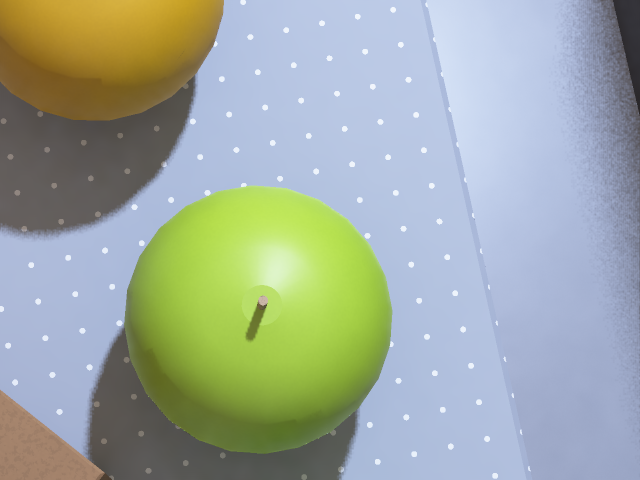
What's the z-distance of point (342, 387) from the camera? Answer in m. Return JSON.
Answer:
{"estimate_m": 0.565}
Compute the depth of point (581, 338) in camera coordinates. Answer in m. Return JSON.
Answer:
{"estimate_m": 1.473}
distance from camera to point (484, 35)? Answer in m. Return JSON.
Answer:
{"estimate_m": 1.500}
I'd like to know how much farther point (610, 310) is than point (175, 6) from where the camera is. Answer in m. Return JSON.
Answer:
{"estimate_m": 0.903}
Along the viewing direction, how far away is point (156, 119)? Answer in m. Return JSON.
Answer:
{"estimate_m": 0.628}
